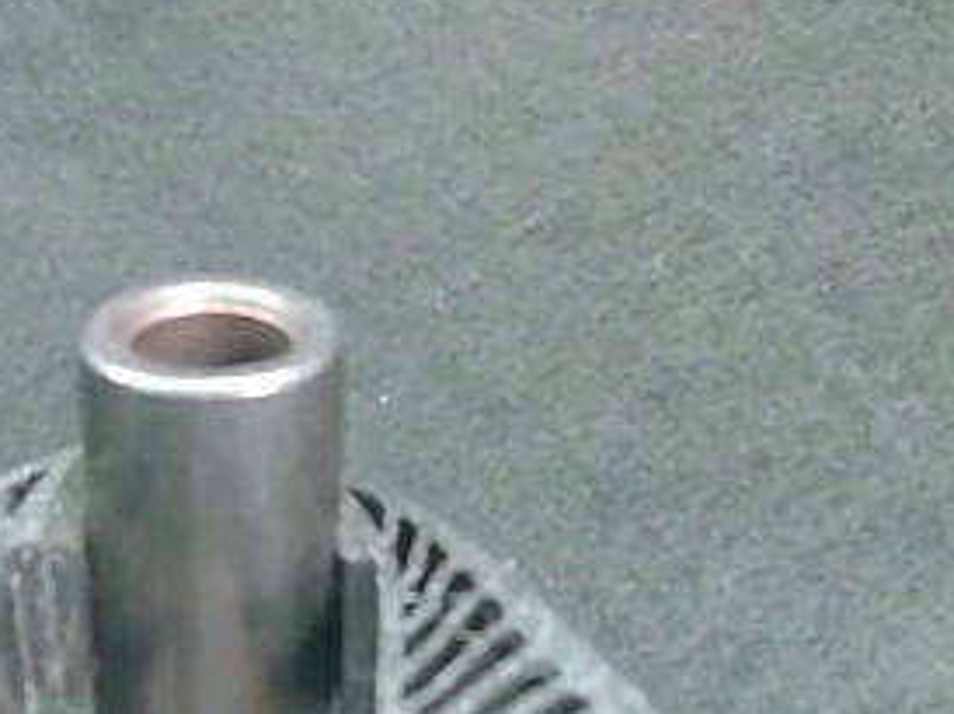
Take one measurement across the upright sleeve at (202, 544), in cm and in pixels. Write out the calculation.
Real size ≈ 1.8 cm
Edge pixels: (89, 550), (339, 538)
Size in the image = √((339 − 89)² + (550 − 538)²) = 250 px
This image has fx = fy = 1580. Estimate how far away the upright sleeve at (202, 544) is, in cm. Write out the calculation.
Depth = focal length × real size / size in the image = 1580 × 1.8 / 250 = 11.4 cm
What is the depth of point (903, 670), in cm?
17.2
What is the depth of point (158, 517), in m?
0.11
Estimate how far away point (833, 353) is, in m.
0.19
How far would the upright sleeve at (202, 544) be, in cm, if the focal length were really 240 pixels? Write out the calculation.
Depth = focal length × real size / size in the image = 240 × 1.8 / 250 = 1.7 cm
